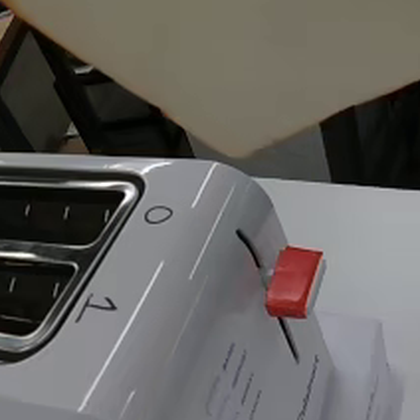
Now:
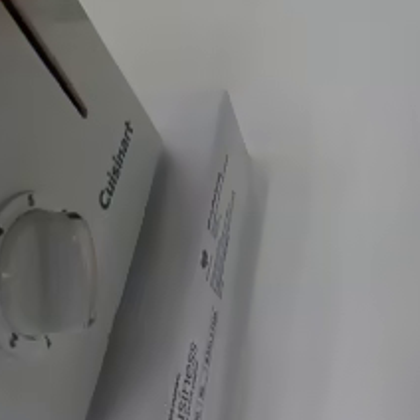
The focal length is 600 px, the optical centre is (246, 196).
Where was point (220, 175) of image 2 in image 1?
[373, 394]
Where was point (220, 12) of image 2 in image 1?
[370, 223]
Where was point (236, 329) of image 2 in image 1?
out of view
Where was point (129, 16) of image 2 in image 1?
[295, 212]
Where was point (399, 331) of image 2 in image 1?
out of view
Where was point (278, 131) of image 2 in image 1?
[413, 346]
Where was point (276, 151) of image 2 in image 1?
[411, 364]
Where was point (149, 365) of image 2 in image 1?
out of view
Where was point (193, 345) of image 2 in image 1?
out of view
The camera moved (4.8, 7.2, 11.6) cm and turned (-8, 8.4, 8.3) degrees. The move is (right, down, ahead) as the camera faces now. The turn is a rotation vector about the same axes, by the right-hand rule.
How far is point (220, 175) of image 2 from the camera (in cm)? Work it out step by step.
In image 1: (373, 394)
Lens distortion: small
Corrected for the turn = (373, 394) rotated by (8, -8.4, -8.3) degrees = (300, 289)
Shift in y = 289 - 175 = 114 px
Pixels from centre = 289 - 196 = 93 px
Depth = (focal length * move down - pixels from centre * move ahead) / shift = (600 * 7.2 - 93 * 11.6) / 114 = (4320 - 1078.8) / 114 = 3241.2 / 114 = 28.4 cm
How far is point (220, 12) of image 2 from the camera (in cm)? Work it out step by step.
In image 1: (370, 223)
Lens distortion: small
Corrected for the turn = (370, 223) rotated by (8, -8.4, -8.3) degrees = (277, 128)
Shift in y = 128 - 12 = 116 px
Pixels from centre = 128 - 196 = -68 px
Depth = (focal length * move down - pixels from centre * move ahead) / shift = (600 * 7.2 - (-68) * 11.6) / 116 = (4320 - (-788.8)) / 116 = 5108.8 / 116 = 44.0 cm
